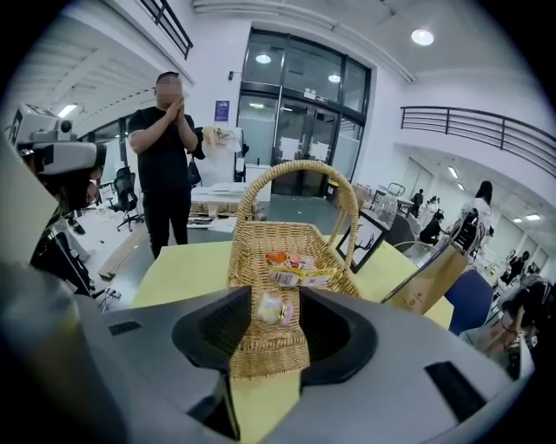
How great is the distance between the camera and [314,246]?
0.252 meters

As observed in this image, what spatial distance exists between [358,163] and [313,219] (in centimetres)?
245.8

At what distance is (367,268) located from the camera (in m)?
0.469

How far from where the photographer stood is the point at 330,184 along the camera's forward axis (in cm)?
346.7

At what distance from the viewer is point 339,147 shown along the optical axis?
3.114 metres

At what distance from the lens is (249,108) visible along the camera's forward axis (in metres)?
2.356

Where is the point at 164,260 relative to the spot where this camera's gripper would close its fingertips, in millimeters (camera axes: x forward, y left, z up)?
(279, 396, -83)

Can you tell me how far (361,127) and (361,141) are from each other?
435mm

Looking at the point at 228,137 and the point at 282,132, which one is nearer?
the point at 228,137

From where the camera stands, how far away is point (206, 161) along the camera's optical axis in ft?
8.218

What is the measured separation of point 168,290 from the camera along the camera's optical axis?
29.7cm

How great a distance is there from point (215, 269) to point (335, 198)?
3523 mm

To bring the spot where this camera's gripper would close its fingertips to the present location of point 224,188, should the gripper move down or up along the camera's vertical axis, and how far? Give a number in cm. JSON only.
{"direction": "up", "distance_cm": 62.2}

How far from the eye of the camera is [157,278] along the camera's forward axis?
12.55 inches

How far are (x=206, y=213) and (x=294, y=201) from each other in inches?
80.72

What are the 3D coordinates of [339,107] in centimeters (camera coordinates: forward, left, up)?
(246.5, -160.1, 292.2)

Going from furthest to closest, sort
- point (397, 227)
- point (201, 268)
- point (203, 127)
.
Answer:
point (203, 127) > point (397, 227) > point (201, 268)

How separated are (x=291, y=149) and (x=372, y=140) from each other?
232.2cm

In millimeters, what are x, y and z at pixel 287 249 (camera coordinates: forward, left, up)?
(251, -23, -51)

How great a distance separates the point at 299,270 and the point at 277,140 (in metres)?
3.350

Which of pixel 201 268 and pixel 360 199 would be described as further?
pixel 360 199

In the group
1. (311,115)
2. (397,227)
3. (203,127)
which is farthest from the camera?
(311,115)

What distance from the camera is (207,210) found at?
6.457ft

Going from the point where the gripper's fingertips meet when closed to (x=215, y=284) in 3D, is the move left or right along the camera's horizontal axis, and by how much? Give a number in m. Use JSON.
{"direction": "left", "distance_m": 0.171}

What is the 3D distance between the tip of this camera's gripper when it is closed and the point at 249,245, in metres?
0.123

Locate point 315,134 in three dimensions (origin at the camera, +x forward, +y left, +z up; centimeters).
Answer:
(285.5, -101.1, 221.9)
